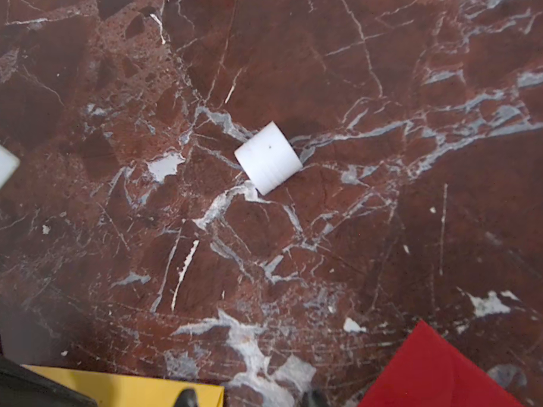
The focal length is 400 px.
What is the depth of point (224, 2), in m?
0.243
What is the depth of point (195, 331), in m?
0.180
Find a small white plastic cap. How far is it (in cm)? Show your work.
Location: (266, 155)
Edge pixels: (252, 137), (283, 181)
Apparent size = √((283 − 252)² + (181 − 137)²) = 54 px
Actual size ≈ 2.3 cm
Depth = focal length × actual size ÷ apparent size = 400 × 2.3 ÷ 54 = 17.0 cm
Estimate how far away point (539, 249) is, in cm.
14.9
